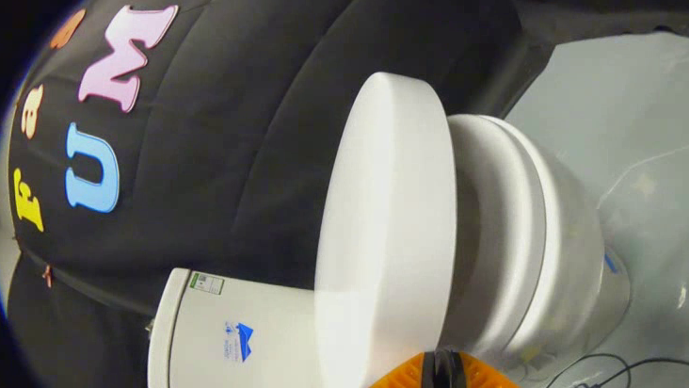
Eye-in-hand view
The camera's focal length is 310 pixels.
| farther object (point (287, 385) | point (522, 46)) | Point (522, 46). |
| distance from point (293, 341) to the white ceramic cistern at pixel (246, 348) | 8.3 centimetres. |
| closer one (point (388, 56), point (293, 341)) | Point (293, 341). |
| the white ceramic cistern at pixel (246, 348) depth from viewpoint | 42.3 centimetres. |
